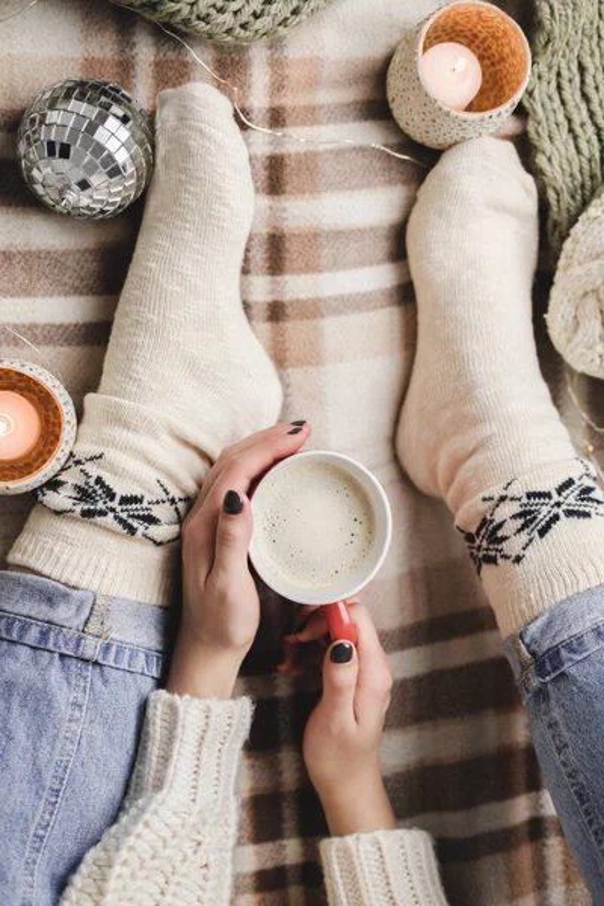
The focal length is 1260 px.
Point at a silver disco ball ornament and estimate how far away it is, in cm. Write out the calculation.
Pixel: (85, 148)
Opposite edges: (55, 85), (118, 213)
Apparent size = sqrt((118 - 55)^2 + (213 - 85)^2) = 143 px
True size ≈ 9.1 cm
Distance = focal length * true size / apparent size = 1260 * 9.1 / 143 = 80.2 cm
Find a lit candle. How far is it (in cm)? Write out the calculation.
Pixel: (452, 74)
Opposite edges: (437, 44), (467, 106)
Apparent size = sqrt((467 - 437)^2 + (106 - 44)^2) = 69 px
True size ≈ 4.7 cm
Distance = focal length * true size / apparent size = 1260 * 4.7 / 69 = 85.8 cm
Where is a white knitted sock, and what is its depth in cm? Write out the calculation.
Pixel: (163, 370)
Opposite edges: (104, 592), (231, 107)
Apparent size = sqrt((231 - 104)^2 + (592 - 107)^2) = 501 px
True size ≈ 33.9 cm
Distance = focal length * true size / apparent size = 1260 * 33.9 / 501 = 85.3 cm
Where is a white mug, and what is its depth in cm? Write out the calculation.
Pixel: (363, 570)
Opposite edges: (332, 636), (334, 453)
Apparent size = sqrt((334 - 332)^2 + (636 - 453)^2) = 183 px
True size ≈ 11.4 cm
Distance = focal length * true size / apparent size = 1260 * 11.4 / 183 = 78.5 cm
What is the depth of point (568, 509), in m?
0.814
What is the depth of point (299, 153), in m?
0.891
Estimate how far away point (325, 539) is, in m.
0.793
